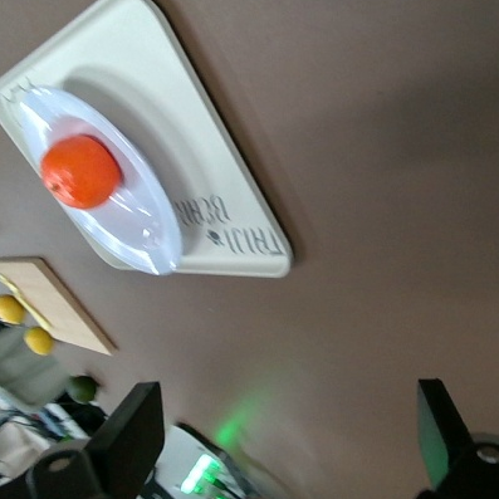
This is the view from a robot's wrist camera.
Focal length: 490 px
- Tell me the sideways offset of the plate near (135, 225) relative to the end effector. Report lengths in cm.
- 20.2 cm to the left, approximately.
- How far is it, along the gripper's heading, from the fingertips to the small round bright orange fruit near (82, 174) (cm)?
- About 32.4 cm along the axis.
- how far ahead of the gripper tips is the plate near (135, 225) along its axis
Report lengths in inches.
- 15.7 in in the pointing direction.
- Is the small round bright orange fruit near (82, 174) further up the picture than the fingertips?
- Yes.
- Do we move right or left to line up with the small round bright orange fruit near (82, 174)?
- Left, that's it.
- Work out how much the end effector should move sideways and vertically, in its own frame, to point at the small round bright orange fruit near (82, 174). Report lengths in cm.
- Move 22.4 cm to the left and 6.3 cm up.
